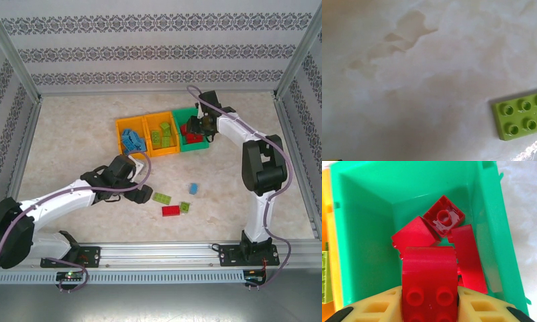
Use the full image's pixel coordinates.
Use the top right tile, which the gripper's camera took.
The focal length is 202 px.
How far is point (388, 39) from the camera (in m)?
0.168
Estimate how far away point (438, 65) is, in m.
0.171
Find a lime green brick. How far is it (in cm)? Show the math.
Pixel: (532, 113)
Endpoints: (527, 95), (536, 132)
Size in pixels = sqrt((536 - 527)^2 + (132 - 95)^2) = 38 px
True size: about 3.1 cm
Distance from the camera = focal length * true size / size in pixels = 202 * 3.1 / 38 = 16.5 cm
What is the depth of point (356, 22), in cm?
16.6
